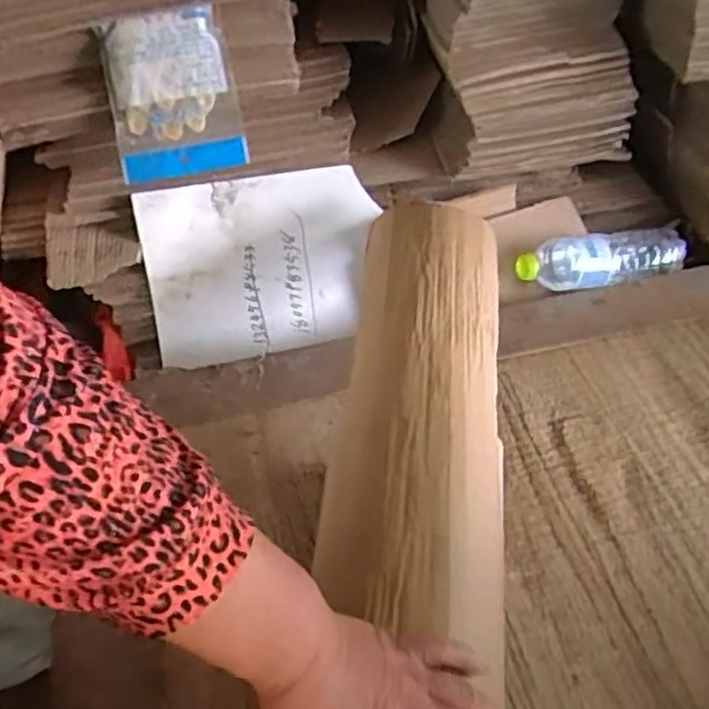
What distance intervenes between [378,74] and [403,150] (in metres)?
0.10

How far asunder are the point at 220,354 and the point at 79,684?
40.8 cm

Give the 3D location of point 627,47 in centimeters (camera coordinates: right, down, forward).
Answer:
(29.4, -33.0, 75.8)

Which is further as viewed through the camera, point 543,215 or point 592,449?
point 543,215

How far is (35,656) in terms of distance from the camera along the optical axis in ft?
3.45

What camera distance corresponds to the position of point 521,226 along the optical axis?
2.916 feet

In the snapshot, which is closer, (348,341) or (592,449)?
(592,449)

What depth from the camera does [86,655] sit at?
1.898 ft

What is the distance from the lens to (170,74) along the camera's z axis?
0.76 meters

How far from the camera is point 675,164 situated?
84.0cm

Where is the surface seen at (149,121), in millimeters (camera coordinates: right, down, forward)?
(-228, -258, 782)

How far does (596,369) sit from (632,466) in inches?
5.06

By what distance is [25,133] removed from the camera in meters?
0.79

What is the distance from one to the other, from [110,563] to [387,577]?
0.23 meters

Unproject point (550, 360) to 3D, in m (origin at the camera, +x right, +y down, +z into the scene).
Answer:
(0.219, 0.007, 0.786)

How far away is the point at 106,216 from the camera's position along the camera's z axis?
33.74 inches

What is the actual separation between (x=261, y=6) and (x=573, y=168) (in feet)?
1.33

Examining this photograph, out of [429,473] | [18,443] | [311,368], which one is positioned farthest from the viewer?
[311,368]

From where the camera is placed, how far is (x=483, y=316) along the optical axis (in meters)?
0.69

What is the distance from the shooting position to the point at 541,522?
0.65 metres

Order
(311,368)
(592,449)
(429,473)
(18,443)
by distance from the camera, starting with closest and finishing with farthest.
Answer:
(18,443) < (429,473) < (592,449) < (311,368)

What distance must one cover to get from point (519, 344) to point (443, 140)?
0.26 m
